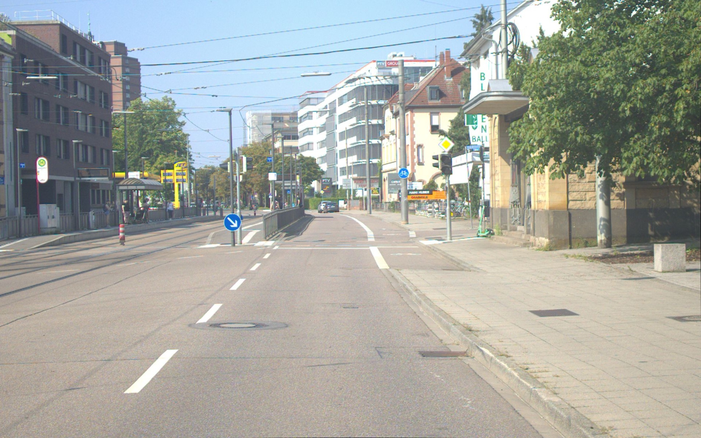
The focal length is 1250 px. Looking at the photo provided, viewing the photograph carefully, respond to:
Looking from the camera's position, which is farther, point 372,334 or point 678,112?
point 678,112

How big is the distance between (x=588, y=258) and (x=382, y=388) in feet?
60.1

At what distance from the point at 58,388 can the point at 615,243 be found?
22.9 metres

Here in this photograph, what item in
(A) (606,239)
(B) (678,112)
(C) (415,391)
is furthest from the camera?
(A) (606,239)

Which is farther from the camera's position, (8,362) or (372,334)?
(372,334)

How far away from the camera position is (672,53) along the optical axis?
2391cm

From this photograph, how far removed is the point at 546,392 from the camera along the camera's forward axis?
378 inches

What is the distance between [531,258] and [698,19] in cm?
812

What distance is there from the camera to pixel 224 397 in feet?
33.4

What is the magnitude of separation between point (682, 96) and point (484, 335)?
12733mm

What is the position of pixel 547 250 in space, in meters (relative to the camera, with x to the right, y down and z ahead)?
(5.28, 0.95, 33.10)

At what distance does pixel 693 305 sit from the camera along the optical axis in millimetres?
16772

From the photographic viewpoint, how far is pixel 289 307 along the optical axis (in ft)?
60.8

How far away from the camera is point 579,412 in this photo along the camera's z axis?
866 centimetres

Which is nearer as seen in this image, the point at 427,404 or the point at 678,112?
the point at 427,404

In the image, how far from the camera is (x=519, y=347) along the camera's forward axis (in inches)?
495

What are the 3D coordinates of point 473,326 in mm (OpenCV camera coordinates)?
(1482, 1313, 14752)

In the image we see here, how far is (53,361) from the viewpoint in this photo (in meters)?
12.6

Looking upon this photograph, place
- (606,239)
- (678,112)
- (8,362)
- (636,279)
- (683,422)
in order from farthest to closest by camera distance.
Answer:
(606,239), (678,112), (636,279), (8,362), (683,422)

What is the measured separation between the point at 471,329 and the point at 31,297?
1012 cm

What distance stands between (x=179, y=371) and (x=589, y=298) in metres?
8.34

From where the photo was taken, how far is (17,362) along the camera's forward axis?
12.5 meters

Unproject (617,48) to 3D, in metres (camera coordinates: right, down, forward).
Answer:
(5.61, -3.45, 26.08)
